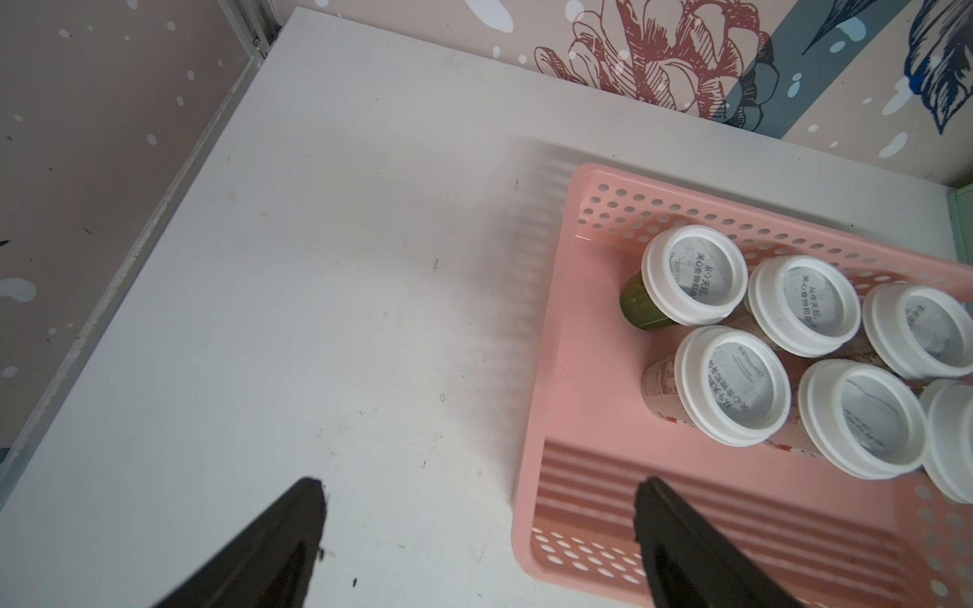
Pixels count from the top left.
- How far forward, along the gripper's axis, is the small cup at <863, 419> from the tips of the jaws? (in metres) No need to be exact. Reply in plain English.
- The forward distance from the fingertips along the gripper's pointing direction to the small cup at <863, 419> is 0.10 m.
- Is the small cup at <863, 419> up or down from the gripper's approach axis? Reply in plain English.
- In gripper coordinates, pointing straight at the small cup at <863, 419> requires the gripper to move down.
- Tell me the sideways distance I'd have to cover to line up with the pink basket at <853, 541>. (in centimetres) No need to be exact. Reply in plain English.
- The lateral offset of the pink basket at <853, 541> from the gripper fingertips is 30 cm to the right.
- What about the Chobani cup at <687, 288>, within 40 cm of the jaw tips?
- Yes.
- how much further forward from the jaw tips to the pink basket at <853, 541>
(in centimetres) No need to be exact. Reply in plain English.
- To be level with the pink basket at <853, 541>, the gripper must still advance 10 cm.
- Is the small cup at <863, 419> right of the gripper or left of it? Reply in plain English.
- Compared with the jaws, the small cup at <863, 419> is off to the right.
